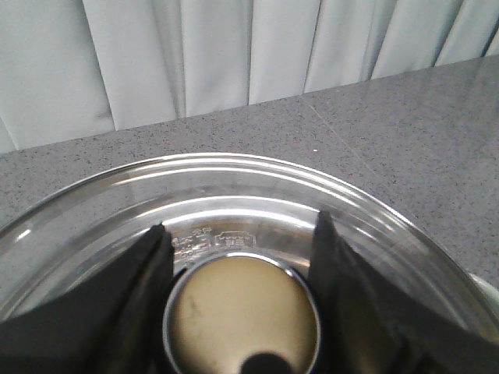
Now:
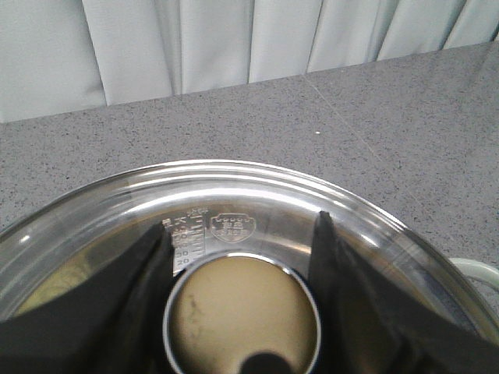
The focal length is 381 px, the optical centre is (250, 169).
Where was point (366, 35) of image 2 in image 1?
[359, 56]
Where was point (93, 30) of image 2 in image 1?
[102, 62]
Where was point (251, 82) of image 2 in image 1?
[251, 103]
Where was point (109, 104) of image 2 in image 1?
[117, 129]
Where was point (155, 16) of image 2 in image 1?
[159, 47]
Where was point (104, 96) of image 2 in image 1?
[112, 122]
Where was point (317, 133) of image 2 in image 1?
[315, 151]
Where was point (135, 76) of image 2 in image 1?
[141, 103]
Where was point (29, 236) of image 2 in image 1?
moved
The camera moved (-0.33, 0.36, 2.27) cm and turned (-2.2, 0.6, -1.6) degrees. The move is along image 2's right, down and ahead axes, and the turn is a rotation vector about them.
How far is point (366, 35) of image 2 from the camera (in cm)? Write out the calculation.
Same point in image 1: (359, 56)
Lens distortion: small
Corrected for the turn = (359, 56) rotated by (2.2, -0.6, 1.6) degrees = (359, 43)
Parallax in y = 43 - 35 = 8 px, too small to triangulate
Estimated depth ≈ 56.5 cm
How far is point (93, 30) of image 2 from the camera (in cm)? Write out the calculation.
Same point in image 1: (102, 62)
Lens distortion: small
Corrected for the turn = (102, 62) rotated by (2.2, -0.6, 1.6) degrees = (99, 41)
Parallax in y = 41 - 30 = 11 px
Pixels from centre = 41 - 169 = -128 px
Depth = (focal length · move down - pixels from centre · move ahead) / parallax = (381 · 0.36 - (-128) · 2.27) / 11 = (137.16 - (-290.56)) / 11 = 427.72 / 11 = 38.9 cm
